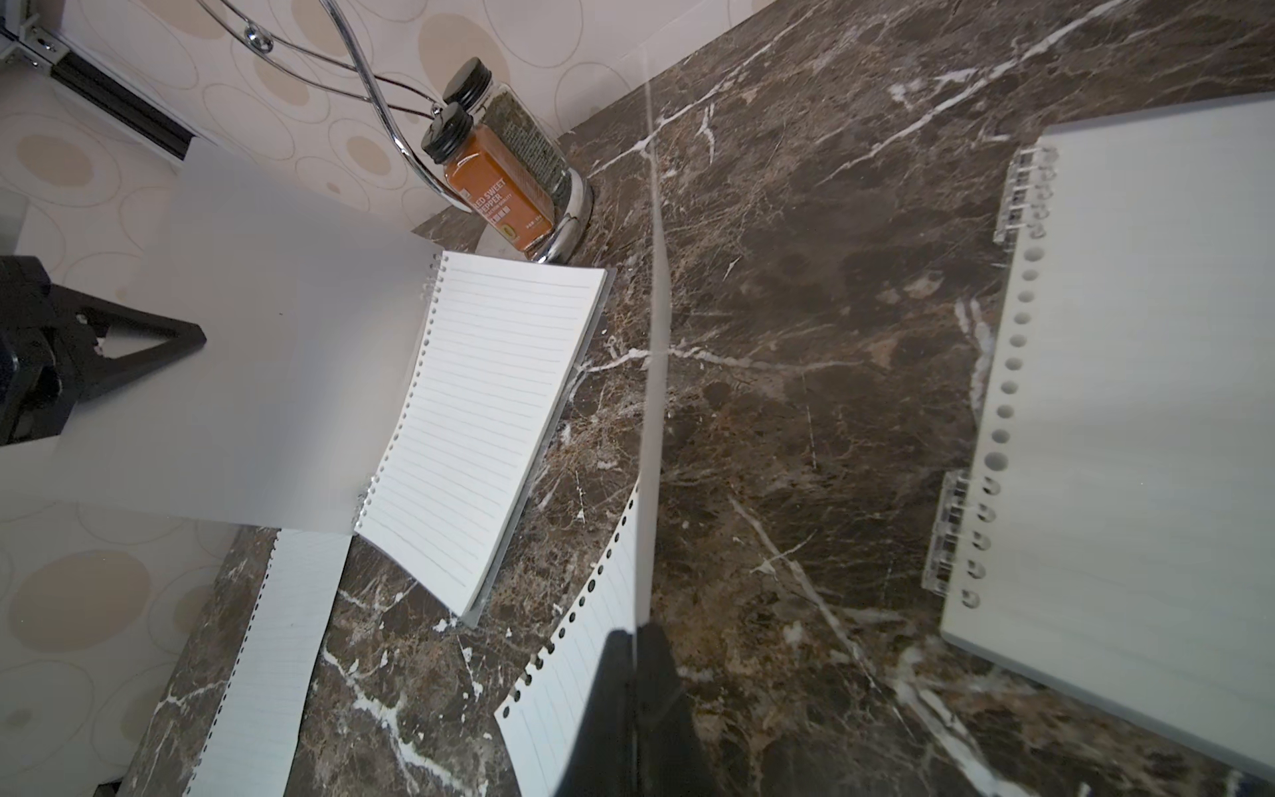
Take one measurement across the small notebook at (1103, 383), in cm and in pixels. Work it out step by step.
True size ~ 21.4 cm
Edges: (1103, 119), (1103, 707)
Apparent size = 707 - 119 = 588 px
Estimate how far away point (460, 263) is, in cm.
44.4
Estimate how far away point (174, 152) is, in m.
0.631
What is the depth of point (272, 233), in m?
0.370
